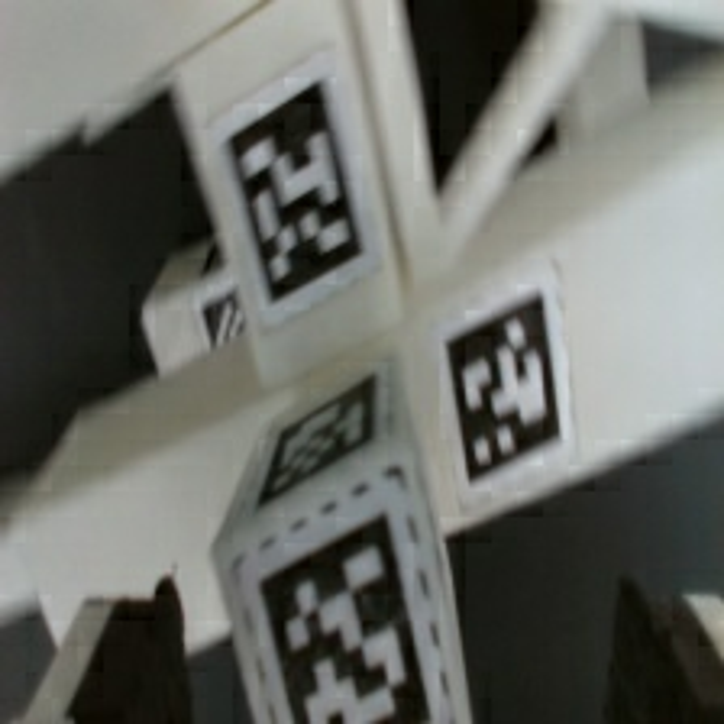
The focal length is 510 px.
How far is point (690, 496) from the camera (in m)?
0.223
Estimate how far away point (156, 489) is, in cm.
10.8
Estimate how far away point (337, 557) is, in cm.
7.3
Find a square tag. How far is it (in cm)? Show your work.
Position in the image: (289, 147)
Endpoints: (241, 201), (358, 174)
Size in the image = sqrt((358 - 241)^2 + (201 - 174)^2) = 120 px
Actual size: about 2.2 cm
Depth = focal length * actual size / size in the image = 510 * 2.2 / 120 = 9.3 cm
